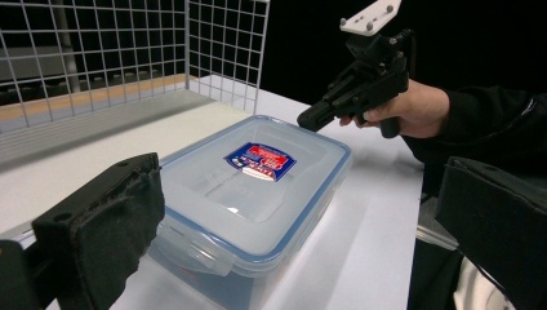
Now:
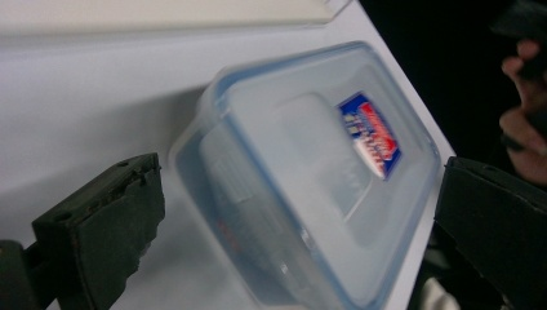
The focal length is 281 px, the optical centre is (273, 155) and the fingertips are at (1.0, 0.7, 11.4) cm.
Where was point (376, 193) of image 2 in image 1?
[267, 190]
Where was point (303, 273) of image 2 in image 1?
[212, 254]
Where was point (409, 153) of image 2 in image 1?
[305, 158]
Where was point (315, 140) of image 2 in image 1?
[206, 180]
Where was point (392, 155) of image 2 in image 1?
[284, 165]
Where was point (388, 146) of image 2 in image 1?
[279, 161]
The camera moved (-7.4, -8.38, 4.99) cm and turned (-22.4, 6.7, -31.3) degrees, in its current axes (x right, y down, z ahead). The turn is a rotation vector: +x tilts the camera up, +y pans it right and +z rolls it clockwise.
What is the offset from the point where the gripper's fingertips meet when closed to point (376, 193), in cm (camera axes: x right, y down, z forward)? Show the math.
Same point in image 1: (267, 190)
Lens distortion: small
Without the rotation = (267, 190) rotated by (22.4, -6.7, 31.3) degrees = (247, 65)
Shift in x = 247 − 376 = -129 px
Pixels from centre = 247 − 273 = -26 px
Depth = (focal length × move right − pixels from centre × move ahead) ÷ shift = (281 × (-7.4) − (-26) × 4.99) ÷ (-129) = (-2079.4 − (-129.74)) ÷ (-129) = -1949.66 ÷ (-129) = 15.1 cm
Right of the camera = (x − centre x) × depth ÷ focal length = (376 − 273) × 15.1 ÷ 281 = 5.5 cm
Down from the camera = (y − centre y) × depth ÷ focal length = (193 − 155) × 15.1 ÷ 281 = 2.0 cm
Offset = (right, down, depth) − fingertips = (5.5, 2.0, 15.1) − (1.0, 0.7, 11.4) = (4.5, 1.3, 3.7) cm
Is that point where the fingertips would close? no
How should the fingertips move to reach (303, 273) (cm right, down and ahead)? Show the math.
Same point in image 1: (212, 254)
Lens distortion: small
Without the rotation = (212, 254) rotated by (22.4, -6.7, 31.3) degrees = (166, 92)
Shift in y = 92 − 273 = -181 px
Pixels from centre = 92 − 155 = -63 px
Depth = (focal length × move down − pixels from centre × move ahead) ÷ shift = (281 × (-8.38) − (-63) × 4.99) ÷ (-181) = (-2354.78 − (-314.37)) ÷ (-181) = -2040.41 ÷ (-181) = 11.3 cm
Right of the camera = (x − centre x) × depth ÷ focal length = (303 − 273) × 11.3 ÷ 281 = 1.2 cm
Down from the camera = (y − centre y) × depth ÷ focal length = (273 − 155) × 11.3 ÷ 281 = 4.7 cm
Offset = (right, down, depth) − fingertips = (1.2, 4.7, 11.3) − (1.0, 0.7, 11.4) = (0.2, 4.0, -0.1) cm
Is that point where the fingertips would close? no
